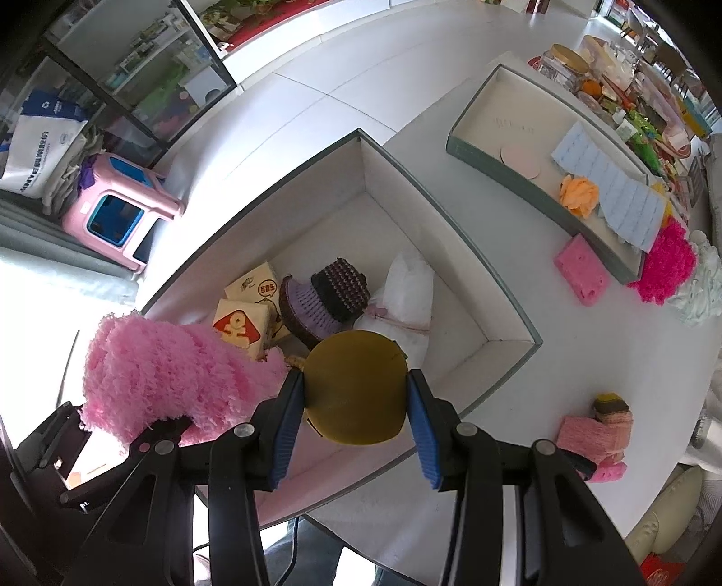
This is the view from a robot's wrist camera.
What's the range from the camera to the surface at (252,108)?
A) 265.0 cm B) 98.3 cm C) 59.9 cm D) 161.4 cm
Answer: B) 98.3 cm
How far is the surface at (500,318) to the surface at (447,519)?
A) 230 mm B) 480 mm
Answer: A) 230 mm
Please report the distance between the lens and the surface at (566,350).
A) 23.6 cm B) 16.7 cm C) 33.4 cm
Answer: A) 23.6 cm
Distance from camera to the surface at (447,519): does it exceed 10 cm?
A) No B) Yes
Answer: B) Yes
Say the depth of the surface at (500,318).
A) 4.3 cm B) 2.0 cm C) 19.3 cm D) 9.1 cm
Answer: C) 19.3 cm
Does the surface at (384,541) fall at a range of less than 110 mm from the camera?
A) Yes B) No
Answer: B) No
